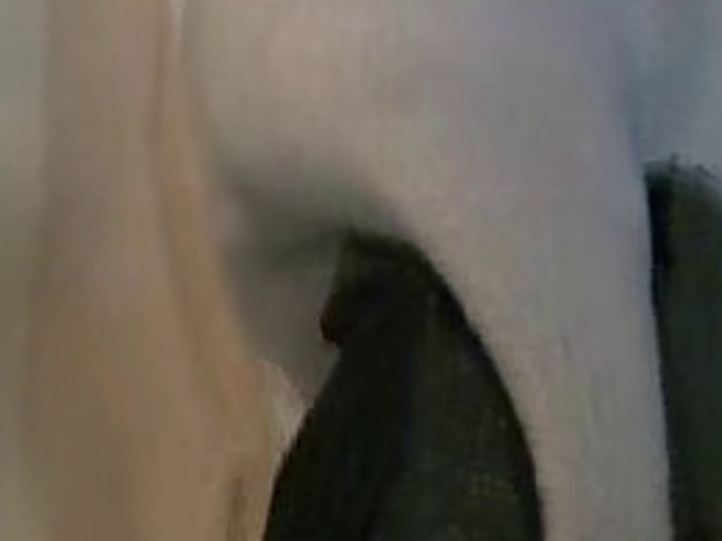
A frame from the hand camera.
| camera range to pixel (415, 104) (centimetres) | 7 |
| camera range to pixel (595, 126) (centimetres) | 8 |
| camera range to pixel (245, 237) (centimetres) | 9 |
| camera range to pixel (31, 473) (centimetres) | 27 |
| camera range to pixel (712, 411) (centimetres) | 6 |
| camera range to pixel (642, 217) (centimetres) | 7 |
